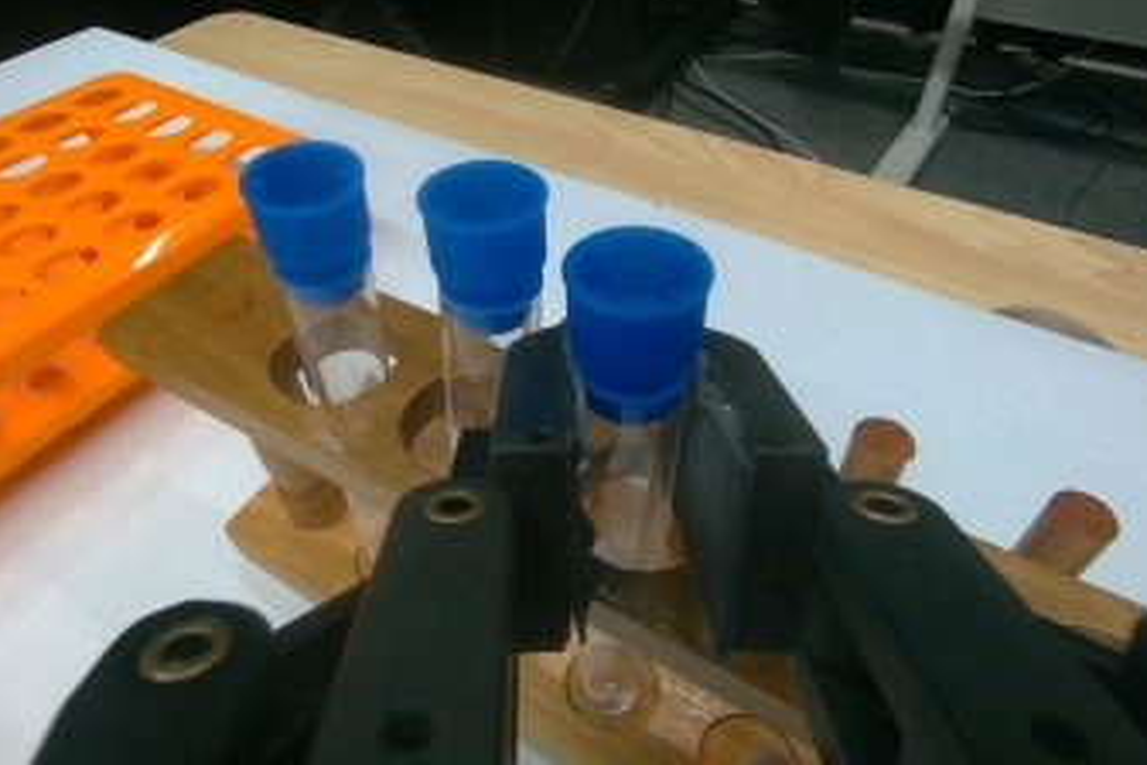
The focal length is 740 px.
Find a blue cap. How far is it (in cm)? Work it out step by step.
Location: (636, 268)
Opposite edges: (638, 227), (638, 418)
Apparent size = 418 − 227 = 191 px
Actual size ≈ 1.9 cm
Depth = focal length × actual size ÷ apparent size = 740 × 1.9 ÷ 191 = 7.4 cm
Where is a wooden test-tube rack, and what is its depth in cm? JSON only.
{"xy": [199, 336], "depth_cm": 13.5}
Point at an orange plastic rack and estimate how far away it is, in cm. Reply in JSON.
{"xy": [8, 233], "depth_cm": 22.6}
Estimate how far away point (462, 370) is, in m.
0.09
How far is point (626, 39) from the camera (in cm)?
149.2
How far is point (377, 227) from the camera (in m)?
0.30
